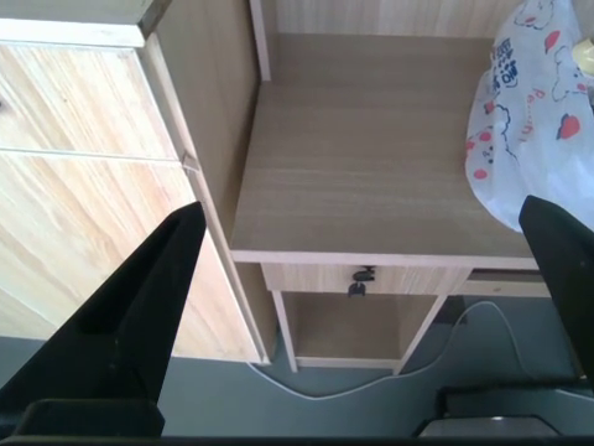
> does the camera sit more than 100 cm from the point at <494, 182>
no
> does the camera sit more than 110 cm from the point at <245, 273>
no
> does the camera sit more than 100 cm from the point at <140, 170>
no
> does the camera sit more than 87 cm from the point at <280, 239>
no
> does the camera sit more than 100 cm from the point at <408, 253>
no
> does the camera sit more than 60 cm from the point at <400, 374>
yes
